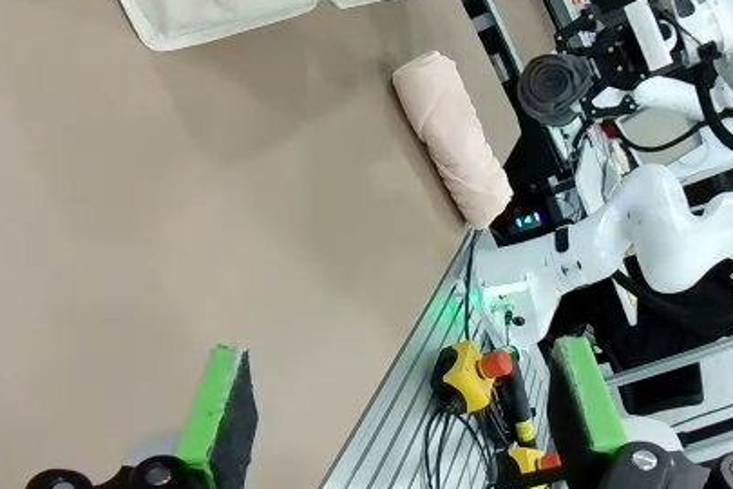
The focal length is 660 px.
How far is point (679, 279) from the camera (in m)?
0.97
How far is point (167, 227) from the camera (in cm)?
38.7
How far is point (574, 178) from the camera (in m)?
2.19
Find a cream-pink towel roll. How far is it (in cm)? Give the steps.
Location: (428, 84)
Edge pixels: (416, 58), (491, 221)
Apparent size = √((491 − 416)² + (221 − 58)²) = 179 px
True size ≈ 21.5 cm
Distance from the camera = focal length × true size ÷ apparent size = 660 × 21.5 ÷ 179 = 79.3 cm
